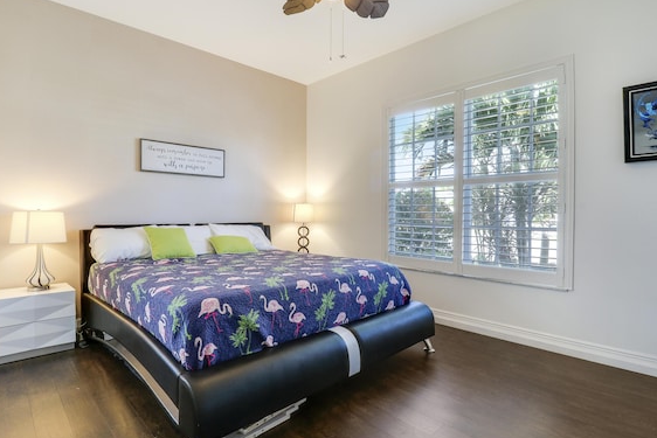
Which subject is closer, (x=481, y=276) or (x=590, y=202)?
(x=590, y=202)

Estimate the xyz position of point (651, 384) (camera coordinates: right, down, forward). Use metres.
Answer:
(2.05, 1.05, 2.27)

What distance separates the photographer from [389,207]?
3.93 metres

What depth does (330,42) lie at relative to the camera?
3668mm

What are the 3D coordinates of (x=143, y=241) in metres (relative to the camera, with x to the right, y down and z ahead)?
(-1.64, 0.20, 3.07)

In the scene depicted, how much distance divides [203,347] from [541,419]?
1770mm

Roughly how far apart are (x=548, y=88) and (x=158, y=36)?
3.65 m

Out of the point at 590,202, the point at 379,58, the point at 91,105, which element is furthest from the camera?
the point at 379,58

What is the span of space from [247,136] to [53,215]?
223cm

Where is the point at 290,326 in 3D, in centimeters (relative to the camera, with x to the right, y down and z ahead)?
(-21, 59, 191)

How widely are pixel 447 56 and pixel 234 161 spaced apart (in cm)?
257

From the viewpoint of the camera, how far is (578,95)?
268cm

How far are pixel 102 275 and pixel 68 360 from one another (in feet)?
2.18

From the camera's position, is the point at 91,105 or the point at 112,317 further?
the point at 91,105

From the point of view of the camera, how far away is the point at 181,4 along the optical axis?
117 inches

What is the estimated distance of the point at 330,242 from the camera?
15.1 feet

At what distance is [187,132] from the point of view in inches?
148

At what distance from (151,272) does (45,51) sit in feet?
7.25

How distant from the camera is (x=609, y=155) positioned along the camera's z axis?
2.56 meters

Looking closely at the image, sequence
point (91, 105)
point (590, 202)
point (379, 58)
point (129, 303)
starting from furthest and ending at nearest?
point (379, 58) > point (91, 105) > point (590, 202) > point (129, 303)

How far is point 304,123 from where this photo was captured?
495cm

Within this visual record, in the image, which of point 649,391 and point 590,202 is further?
point 590,202

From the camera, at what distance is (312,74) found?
457cm
